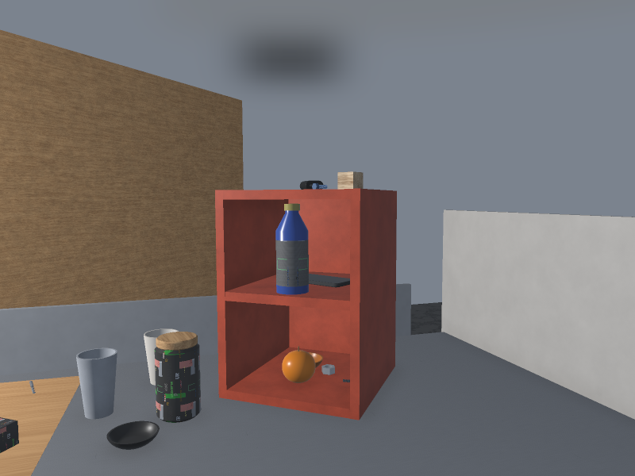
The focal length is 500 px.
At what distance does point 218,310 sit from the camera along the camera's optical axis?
3.177ft

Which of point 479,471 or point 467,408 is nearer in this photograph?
point 479,471

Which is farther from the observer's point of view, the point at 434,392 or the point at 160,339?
the point at 434,392

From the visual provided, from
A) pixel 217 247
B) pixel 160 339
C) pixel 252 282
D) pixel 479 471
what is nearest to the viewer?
pixel 479 471

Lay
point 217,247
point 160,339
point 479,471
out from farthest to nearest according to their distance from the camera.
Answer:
point 217,247 → point 160,339 → point 479,471

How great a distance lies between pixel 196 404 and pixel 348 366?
359 mm

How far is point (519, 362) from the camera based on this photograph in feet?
3.803

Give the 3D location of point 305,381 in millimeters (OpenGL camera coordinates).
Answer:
(-24, -294, -1018)

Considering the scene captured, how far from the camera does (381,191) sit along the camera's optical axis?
992 millimetres

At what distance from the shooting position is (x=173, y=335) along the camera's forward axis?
89.9cm

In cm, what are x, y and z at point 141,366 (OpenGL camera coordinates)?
(-41.3, -30.1, -117.0)

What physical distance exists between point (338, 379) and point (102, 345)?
737mm

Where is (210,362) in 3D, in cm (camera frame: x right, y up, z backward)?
(-25.6, -29.8, -119.7)

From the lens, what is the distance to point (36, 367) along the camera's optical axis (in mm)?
1344

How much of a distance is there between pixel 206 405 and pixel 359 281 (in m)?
0.383

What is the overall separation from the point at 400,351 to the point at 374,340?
0.340m

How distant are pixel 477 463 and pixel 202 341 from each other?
0.939 metres

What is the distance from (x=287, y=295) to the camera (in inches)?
36.30

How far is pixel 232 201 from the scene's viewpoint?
97.8 cm

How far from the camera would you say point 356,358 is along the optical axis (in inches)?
34.43

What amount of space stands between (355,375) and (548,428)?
0.336 m

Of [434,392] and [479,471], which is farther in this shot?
[434,392]

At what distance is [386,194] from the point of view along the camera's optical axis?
103.8cm
